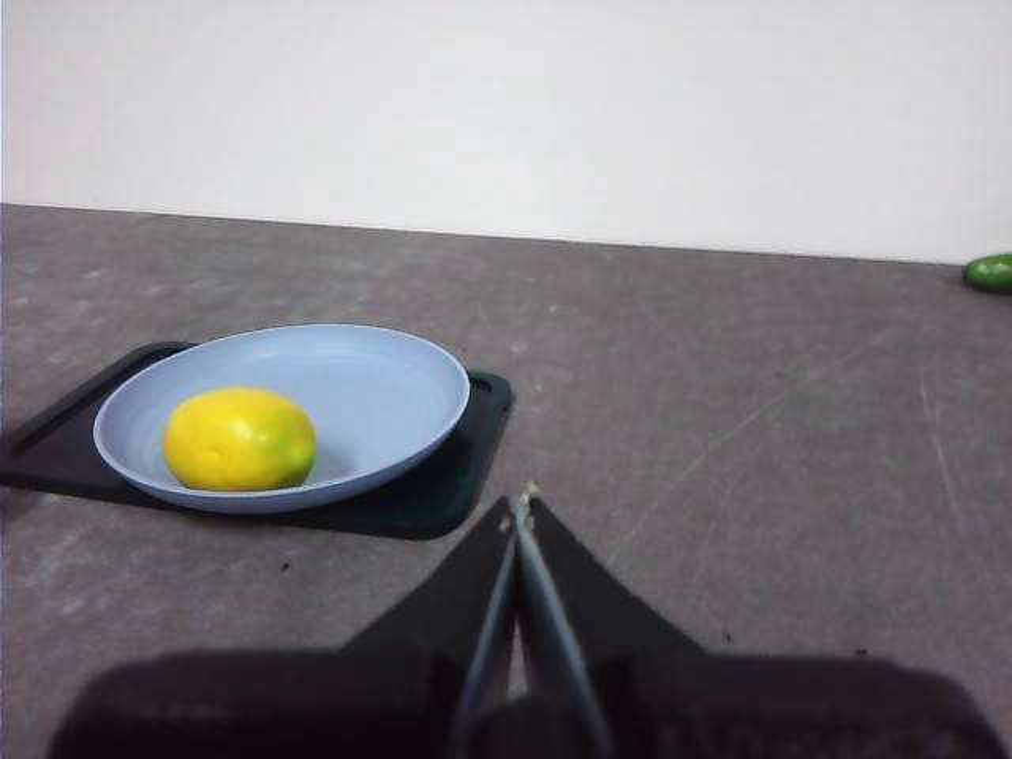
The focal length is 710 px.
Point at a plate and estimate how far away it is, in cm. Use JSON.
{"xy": [381, 391], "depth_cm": 45.1}
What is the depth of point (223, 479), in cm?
32.2
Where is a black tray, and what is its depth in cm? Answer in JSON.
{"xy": [51, 457], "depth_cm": 39.0}
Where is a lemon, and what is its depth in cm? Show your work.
Position in the image: (230, 438)
Endpoints: (238, 388), (238, 489)
Size in the image = 489 - 388 = 101 px
Actual size ≈ 4.9 cm
Depth = focal length · actual size / size in the image = 710 · 4.9 / 101 = 34.4 cm
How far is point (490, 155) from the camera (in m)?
0.749
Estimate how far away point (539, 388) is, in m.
0.482
